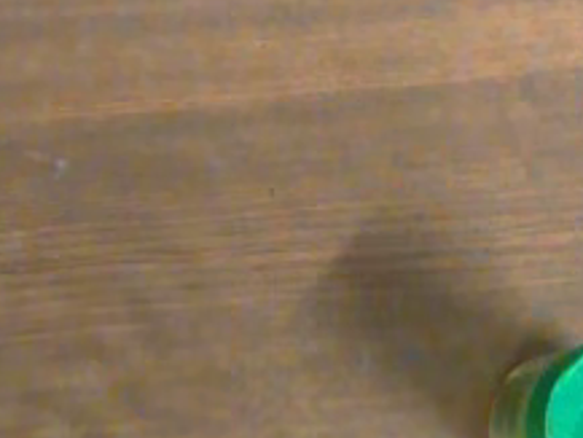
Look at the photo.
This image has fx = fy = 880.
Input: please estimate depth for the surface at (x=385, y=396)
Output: 40.3 cm
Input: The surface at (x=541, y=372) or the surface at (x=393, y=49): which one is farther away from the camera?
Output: The surface at (x=393, y=49)
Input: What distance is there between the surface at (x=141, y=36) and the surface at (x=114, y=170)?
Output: 7.2 cm
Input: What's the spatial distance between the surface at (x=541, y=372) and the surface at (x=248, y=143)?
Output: 17.5 cm
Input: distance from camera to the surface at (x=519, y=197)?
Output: 42.7 cm
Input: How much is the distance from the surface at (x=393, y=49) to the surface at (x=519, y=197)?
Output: 9.6 cm
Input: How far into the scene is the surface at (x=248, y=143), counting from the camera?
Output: 43.1 cm
